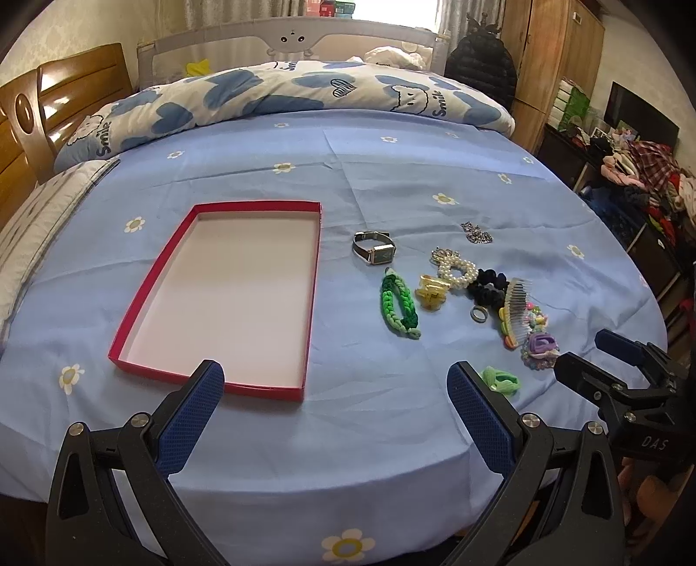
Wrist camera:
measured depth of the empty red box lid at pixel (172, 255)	32.8 cm
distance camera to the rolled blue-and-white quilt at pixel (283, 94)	71.5 cm
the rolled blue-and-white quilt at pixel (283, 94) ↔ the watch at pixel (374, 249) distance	73.6 cm
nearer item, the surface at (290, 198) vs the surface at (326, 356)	the surface at (326, 356)
